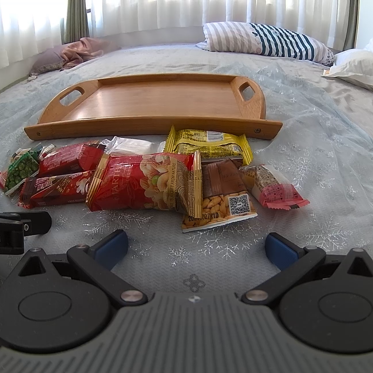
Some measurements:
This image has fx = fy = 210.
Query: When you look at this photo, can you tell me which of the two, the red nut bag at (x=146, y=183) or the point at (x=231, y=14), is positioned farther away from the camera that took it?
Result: point at (x=231, y=14)
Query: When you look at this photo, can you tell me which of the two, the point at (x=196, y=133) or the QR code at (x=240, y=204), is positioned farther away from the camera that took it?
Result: point at (x=196, y=133)
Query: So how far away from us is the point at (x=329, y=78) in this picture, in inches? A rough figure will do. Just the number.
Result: 27
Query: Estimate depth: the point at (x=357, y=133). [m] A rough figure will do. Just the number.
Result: 0.28
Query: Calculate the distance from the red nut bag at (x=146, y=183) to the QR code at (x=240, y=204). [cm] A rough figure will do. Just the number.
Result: 7
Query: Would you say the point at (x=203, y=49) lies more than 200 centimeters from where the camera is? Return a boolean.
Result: False
